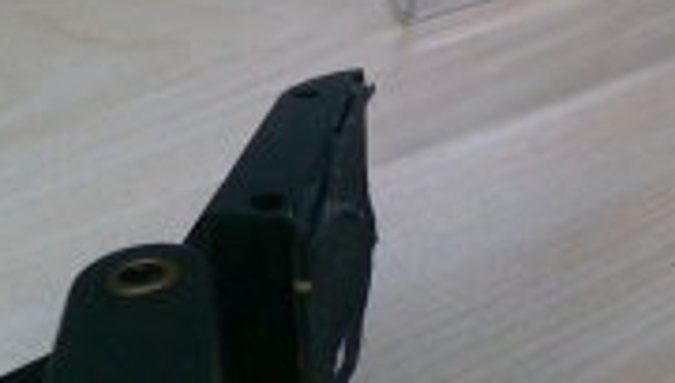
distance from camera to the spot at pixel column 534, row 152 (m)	0.178
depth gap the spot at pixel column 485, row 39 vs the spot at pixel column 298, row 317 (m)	0.117
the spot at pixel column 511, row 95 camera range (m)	0.185
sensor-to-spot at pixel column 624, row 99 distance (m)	0.186
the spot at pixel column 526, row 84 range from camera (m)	0.187
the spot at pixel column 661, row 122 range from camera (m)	0.182
